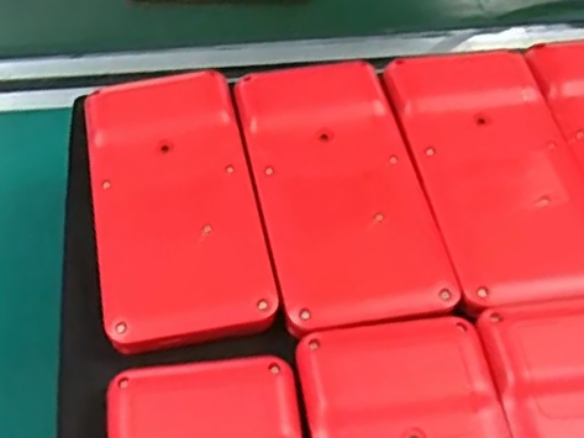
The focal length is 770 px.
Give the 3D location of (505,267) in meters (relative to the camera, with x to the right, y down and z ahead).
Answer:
(0.075, 0.017, 0.286)

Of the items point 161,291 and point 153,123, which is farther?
point 153,123

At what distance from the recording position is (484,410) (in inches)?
10.06

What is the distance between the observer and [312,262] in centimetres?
28.0

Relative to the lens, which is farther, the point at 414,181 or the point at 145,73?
the point at 145,73

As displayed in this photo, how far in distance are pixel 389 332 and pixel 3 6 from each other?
1.225 ft

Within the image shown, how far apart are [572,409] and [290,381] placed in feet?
0.29

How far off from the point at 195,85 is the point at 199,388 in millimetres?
134

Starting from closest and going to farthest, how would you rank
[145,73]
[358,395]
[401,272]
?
[358,395] → [401,272] → [145,73]

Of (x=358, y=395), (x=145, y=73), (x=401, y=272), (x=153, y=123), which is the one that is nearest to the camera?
(x=358, y=395)

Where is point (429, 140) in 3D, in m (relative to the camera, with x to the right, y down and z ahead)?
(0.054, -0.032, 0.315)

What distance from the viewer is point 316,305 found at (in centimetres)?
27.0

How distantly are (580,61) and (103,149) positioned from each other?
0.683 ft

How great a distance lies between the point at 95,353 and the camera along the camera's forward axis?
0.27 meters

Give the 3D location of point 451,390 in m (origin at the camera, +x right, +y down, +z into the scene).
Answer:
(0.050, 0.055, 0.256)

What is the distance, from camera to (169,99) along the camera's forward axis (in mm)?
317

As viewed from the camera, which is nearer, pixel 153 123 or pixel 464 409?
pixel 464 409

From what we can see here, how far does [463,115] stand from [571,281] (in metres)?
0.08

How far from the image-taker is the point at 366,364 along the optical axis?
25.8 centimetres

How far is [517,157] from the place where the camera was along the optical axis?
31.5cm

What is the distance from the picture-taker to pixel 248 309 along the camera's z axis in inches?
10.60

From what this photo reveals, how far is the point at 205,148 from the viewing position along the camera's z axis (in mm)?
306
